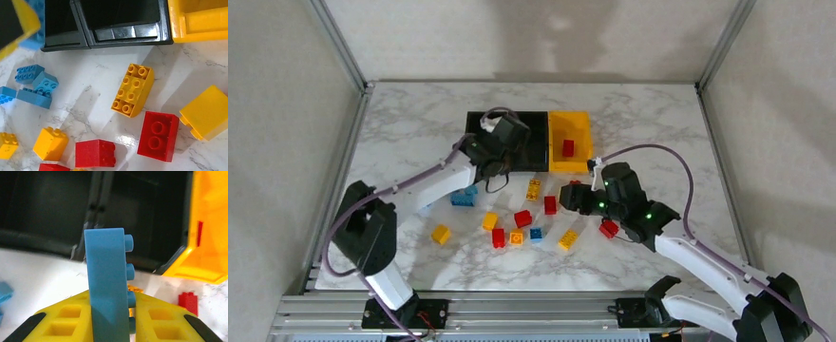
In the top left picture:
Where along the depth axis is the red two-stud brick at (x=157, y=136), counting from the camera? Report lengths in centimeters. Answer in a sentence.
The camera is separated from the red two-stud brick at (x=157, y=136) by 21.5 centimeters.
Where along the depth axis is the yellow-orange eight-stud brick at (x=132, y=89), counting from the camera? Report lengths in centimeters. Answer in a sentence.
The camera is separated from the yellow-orange eight-stud brick at (x=132, y=89) by 24.7 centimeters.
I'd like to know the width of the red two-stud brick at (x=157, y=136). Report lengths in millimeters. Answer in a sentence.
The true width of the red two-stud brick at (x=157, y=136) is 36 millimeters.
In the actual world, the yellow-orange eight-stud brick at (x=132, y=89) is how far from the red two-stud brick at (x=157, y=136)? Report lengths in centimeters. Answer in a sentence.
The distance from the yellow-orange eight-stud brick at (x=132, y=89) to the red two-stud brick at (x=157, y=136) is 6.4 centimeters.
